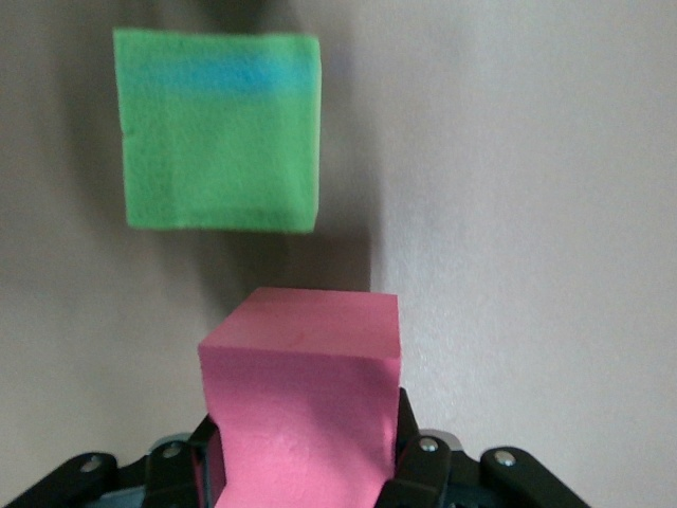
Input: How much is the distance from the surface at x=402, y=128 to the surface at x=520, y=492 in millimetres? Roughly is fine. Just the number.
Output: 145
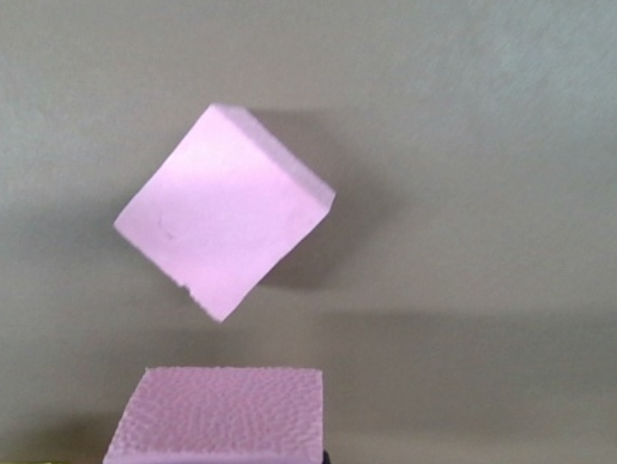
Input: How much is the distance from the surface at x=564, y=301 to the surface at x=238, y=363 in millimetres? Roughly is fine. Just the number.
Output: 159
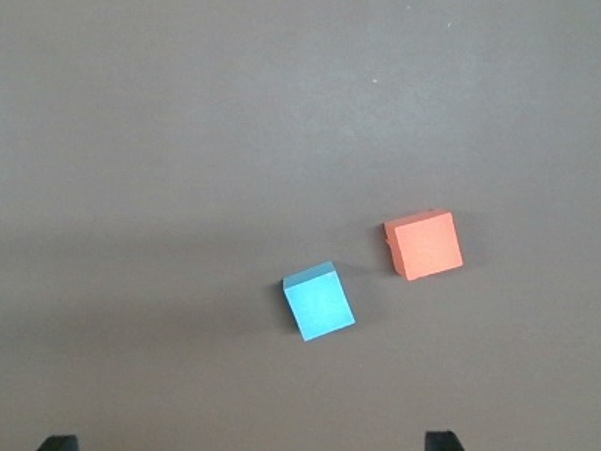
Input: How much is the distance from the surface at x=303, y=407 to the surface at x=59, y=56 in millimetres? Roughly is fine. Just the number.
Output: 484
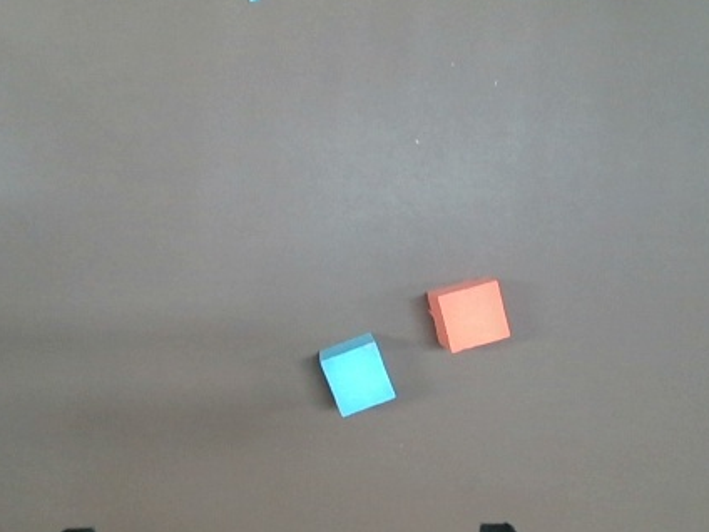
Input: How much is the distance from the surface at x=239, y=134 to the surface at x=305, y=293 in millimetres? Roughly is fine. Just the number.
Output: 179
